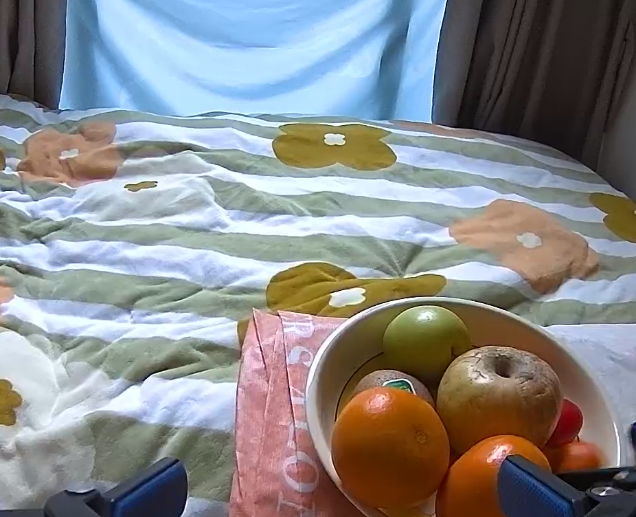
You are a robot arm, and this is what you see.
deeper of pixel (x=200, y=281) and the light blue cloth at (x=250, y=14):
light blue cloth at (x=250, y=14)
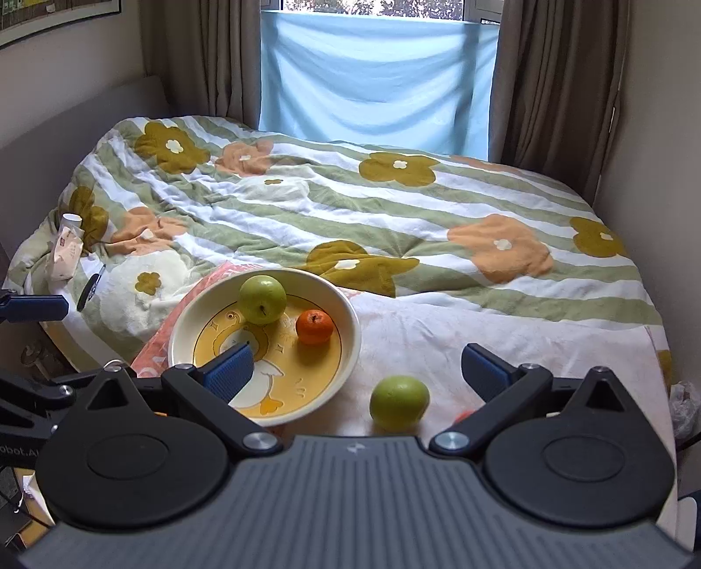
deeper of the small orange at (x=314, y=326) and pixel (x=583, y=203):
pixel (x=583, y=203)
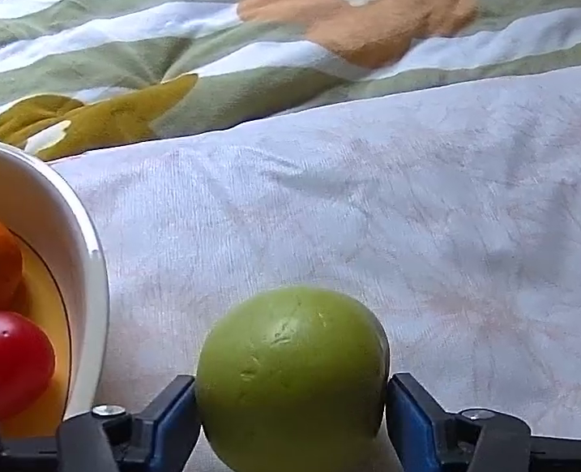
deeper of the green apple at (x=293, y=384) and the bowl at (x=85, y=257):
bowl
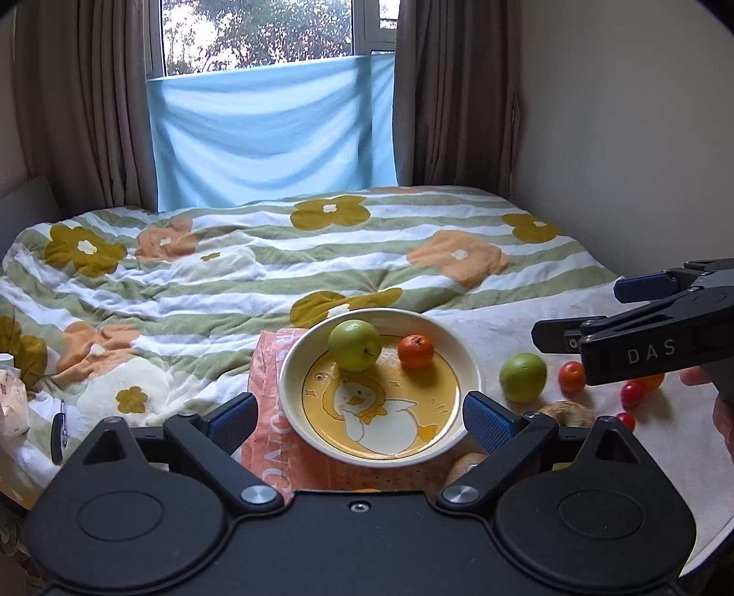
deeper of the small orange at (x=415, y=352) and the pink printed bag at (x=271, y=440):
small orange
